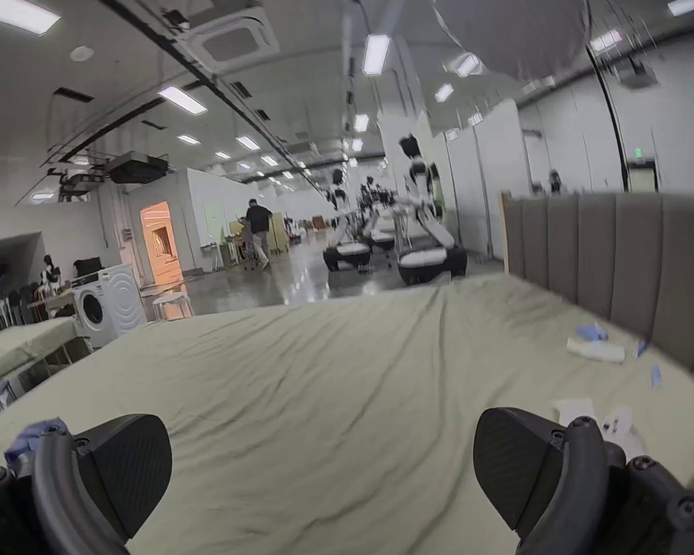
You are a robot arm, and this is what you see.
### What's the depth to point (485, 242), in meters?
I'd estimate 3.453 meters.

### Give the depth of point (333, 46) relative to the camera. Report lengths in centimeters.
506.2 centimeters from the camera.

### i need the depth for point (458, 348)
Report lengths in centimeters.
Somewhere near 60.9 centimeters.

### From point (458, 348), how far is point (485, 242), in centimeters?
Straight line: 334.7 centimeters.

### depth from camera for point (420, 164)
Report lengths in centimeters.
Point (420, 164) sits about 240.8 centimeters away.

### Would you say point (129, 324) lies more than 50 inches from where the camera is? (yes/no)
yes

